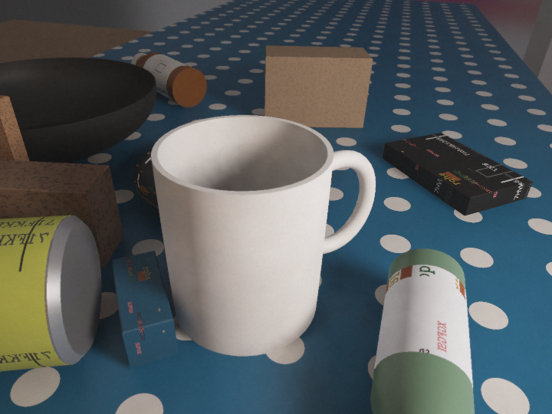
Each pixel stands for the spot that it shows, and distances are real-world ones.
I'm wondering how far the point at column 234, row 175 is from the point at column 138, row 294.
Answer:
approximately 3.5 inches
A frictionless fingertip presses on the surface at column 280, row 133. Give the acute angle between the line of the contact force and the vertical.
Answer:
approximately 90°
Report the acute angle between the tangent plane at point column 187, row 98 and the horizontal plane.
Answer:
approximately 90°
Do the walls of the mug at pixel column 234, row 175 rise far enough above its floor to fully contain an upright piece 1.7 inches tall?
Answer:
yes
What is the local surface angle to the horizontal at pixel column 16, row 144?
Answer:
approximately 90°
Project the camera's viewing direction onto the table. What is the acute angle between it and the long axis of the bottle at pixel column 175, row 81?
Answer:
approximately 41°
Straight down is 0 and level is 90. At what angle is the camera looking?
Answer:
approximately 57°
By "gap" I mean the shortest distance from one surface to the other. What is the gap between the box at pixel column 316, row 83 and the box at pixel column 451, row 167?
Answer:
approximately 2.9 inches
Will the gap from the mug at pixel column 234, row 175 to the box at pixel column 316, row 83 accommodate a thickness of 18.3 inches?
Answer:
no
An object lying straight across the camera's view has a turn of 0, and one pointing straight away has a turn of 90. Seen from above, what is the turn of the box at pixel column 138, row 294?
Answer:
approximately 68°
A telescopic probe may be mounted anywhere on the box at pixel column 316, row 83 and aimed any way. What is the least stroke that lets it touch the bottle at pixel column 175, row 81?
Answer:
approximately 3.0 inches
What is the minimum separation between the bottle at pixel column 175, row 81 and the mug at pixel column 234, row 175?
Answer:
approximately 11.4 inches
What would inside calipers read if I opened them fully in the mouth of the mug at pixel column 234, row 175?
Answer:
approximately 3.3 inches
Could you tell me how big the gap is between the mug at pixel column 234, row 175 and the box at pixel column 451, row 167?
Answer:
approximately 4.5 inches
